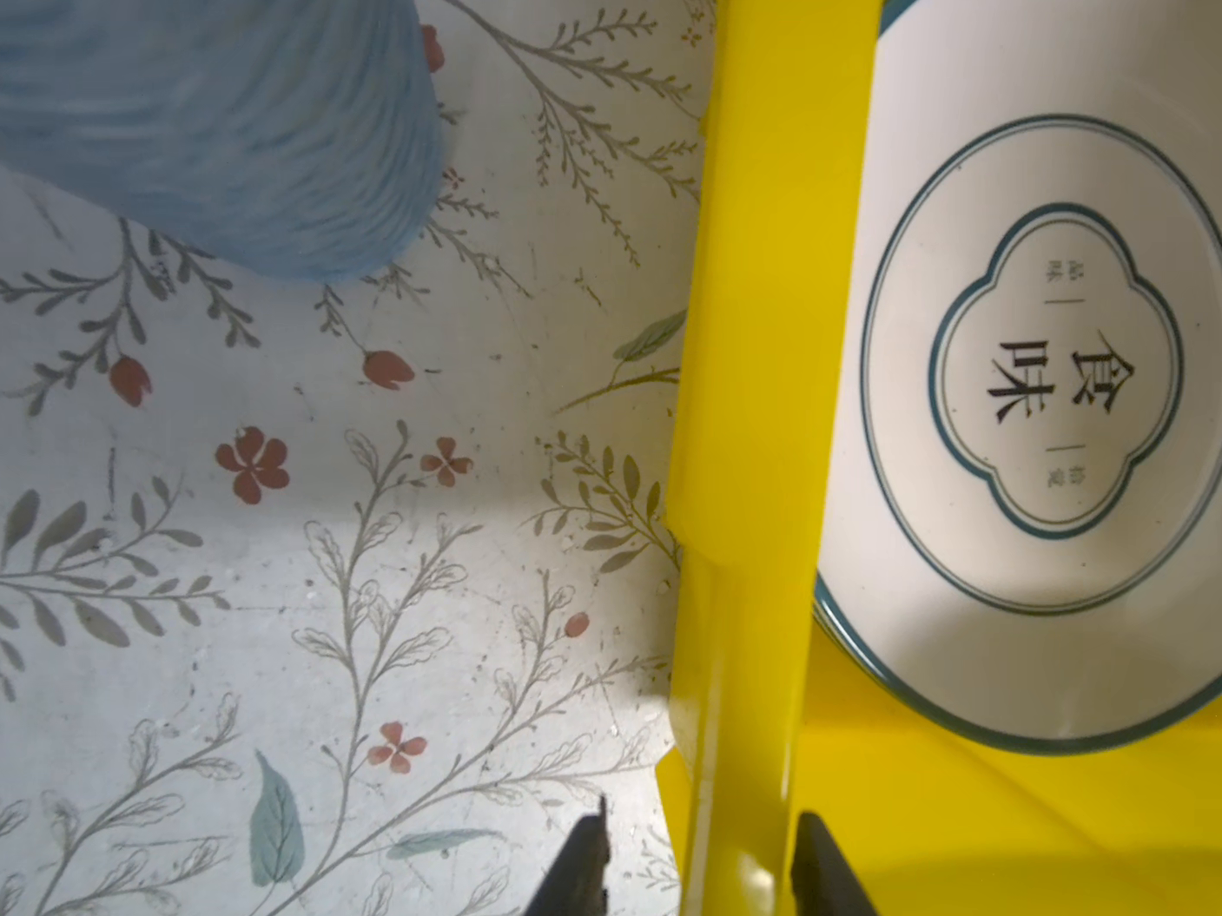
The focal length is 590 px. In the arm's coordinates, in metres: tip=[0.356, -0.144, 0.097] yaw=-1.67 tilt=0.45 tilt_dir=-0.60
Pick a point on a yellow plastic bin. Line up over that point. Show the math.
Yellow plastic bin: at (1085, 892)
Spot straight below the gripper: (689, 853)
Error right in the image ≈ 0.086 m
Error up in the image ≈ -0.026 m
Image right, in the arm's axes = (cos(yaw), sin(yaw)) = (cos(-1.67), sin(-1.67)) = (-0.099, -0.995)
Image up, in the arm's axes = (-sin(yaw), cos(yaw)) = (0.995, -0.099)
Move = error right * image right + error up * image up = 0.086 * (-0.099, -0.995) + (-0.026) * (0.995, -0.099) = (-0.034, -0.083) m
Target = tip + move = (0.356, -0.144) + (-0.034, -0.083) = (0.322, -0.227) m
Distance to move = sqrt((-0.034)^2 + (-0.083)^2) = 0.090 m
Lined up before the move (within 0.02 m)? 0.090 >= 0.02, so no
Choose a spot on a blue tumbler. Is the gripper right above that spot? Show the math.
Blue tumbler: at (239, 117)
Spot straight below the gripper: (689, 853)
Error right in the image ≈ -0.058 m
Error up in the image ≈ 0.100 m
Image right, in the arm's axes = (cos(yaw), sin(yaw)) = (cos(-1.67), sin(-1.67)) = (-0.099, -0.995)
Image up, in the arm's axes = (-sin(yaw), cos(yaw)) = (0.995, -0.099)
Move = error right * image right + error up * image up = -0.058 * (-0.099, -0.995) + 0.100 * (0.995, -0.099) = (0.105, 0.048) m
Target = tip + move = (0.356, -0.144) + (0.105, 0.048) = (0.461, -0.096) m
Distance to move = sqrt(0.105^2 + 0.048^2) = 0.115 m
Lined up (within 0.02 m)? 0.115 >= 0.02, so no
